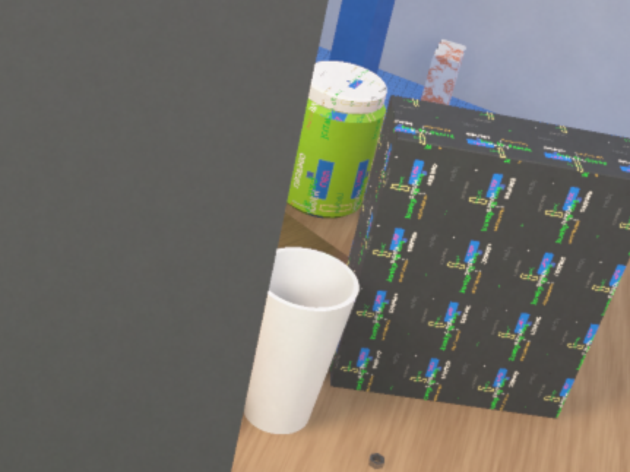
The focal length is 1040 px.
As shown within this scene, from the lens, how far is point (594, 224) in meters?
0.66

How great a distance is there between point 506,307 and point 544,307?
0.085 ft

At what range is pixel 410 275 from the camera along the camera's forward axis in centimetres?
68.5

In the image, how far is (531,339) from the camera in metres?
0.71

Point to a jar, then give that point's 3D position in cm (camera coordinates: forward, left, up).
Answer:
(336, 141), at (88.2, -1.9, 8.0)

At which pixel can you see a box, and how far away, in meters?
(487, 256), 0.677 meters

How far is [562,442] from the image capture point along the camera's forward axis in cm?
73.8

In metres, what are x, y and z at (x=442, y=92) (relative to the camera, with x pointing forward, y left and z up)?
(2.937, -0.356, 0.399)

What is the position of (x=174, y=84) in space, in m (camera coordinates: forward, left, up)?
(0.276, 0.037, 0.040)

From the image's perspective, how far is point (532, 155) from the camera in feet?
2.12

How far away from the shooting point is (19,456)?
324mm

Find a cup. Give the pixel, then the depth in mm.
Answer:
(297, 336), 632 mm

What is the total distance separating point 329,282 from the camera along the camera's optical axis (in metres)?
0.68

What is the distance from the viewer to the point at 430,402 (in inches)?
29.39
